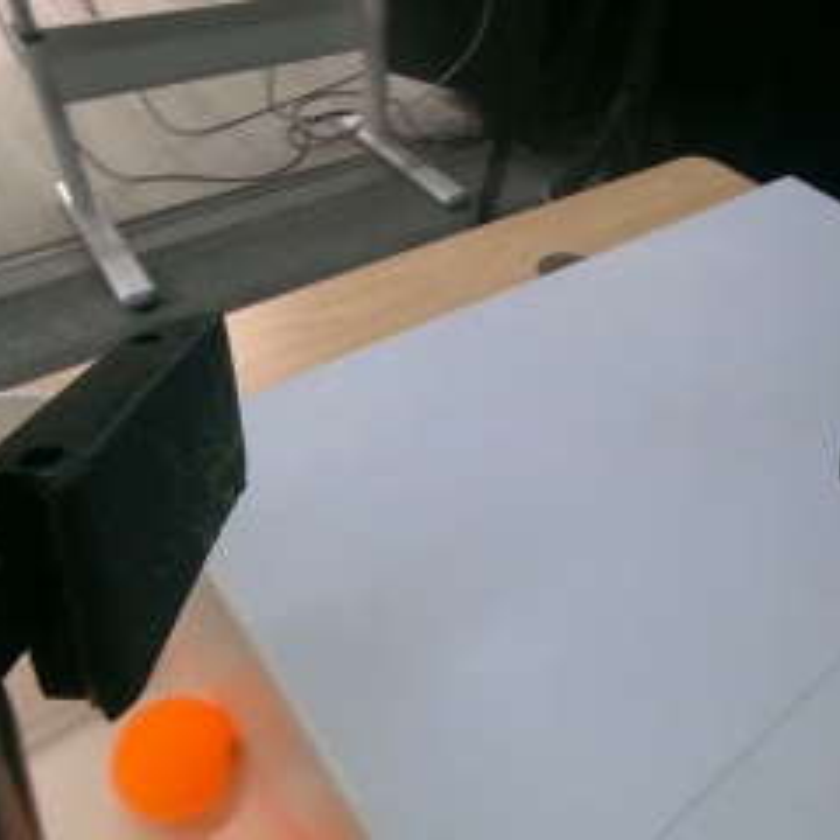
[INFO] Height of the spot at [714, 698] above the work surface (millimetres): 0
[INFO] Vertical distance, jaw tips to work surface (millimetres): 231
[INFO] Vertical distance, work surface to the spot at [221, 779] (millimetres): 15
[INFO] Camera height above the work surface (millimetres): 302
